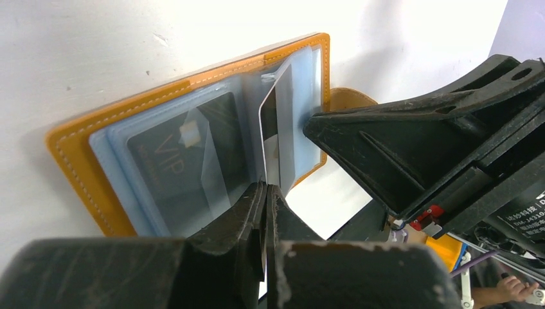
Who's farther from the camera here, the point at (x=196, y=113) or the tan-brown leather card holder at (x=70, y=154)?
point at (x=196, y=113)
Order the dark card at (x=186, y=154) and the thin white-edged card at (x=276, y=129) by distance to the camera: which is closest?
dark card
Distance from the tan-brown leather card holder at (x=70, y=154) to the thin white-edged card at (x=276, y=129) in centimetres? Digits only.
10.0
